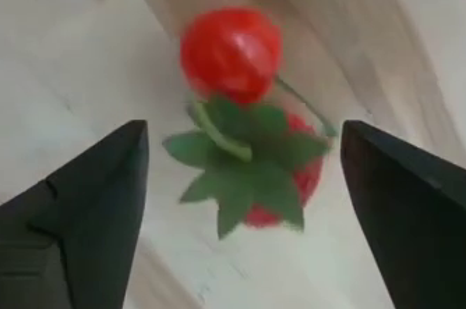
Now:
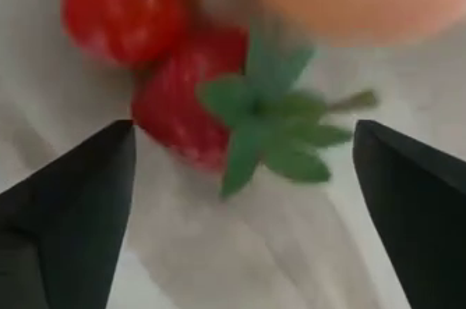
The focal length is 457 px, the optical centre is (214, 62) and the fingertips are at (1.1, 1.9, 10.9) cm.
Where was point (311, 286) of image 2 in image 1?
[384, 111]
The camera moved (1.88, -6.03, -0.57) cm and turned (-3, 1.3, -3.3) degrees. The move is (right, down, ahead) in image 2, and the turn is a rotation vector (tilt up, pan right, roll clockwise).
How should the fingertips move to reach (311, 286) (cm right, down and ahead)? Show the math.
Match in image 1: (384, 111)
Lens distortion: small
Without the rotation = (384, 111) rotated by (3, -1.3, 3.3) degrees = (369, 96)
Shift in y = 96 − 286 = -190 px
Pixels from centre = 96 − 62 = 34 px
Depth = (focal length × move down − pixels from centre × move ahead) ÷ shift = (457 × (-6.03) − 34 × (-0.57)) ÷ (-190) = (-2755.71 − (-19.38)) ÷ (-190) = -2736.33 ÷ (-190) = 14.4 cm
Right of the camera = (x − centre x) × depth ÷ focal length = (311 − 214) × 14.4 ÷ 457 = 3.1 cm
Down from the camera = (y − centre y) × depth ÷ focal length = (286 − 62) × 14.4 ÷ 457 = 7.1 cm
From the fingertips = (right, down, depth) − fingertips = (3.1, 7.1, 14.4) − (1.1, 1.9, 10.9) = (2.0, 5.2, 3.5) cm
Between the fingers? no
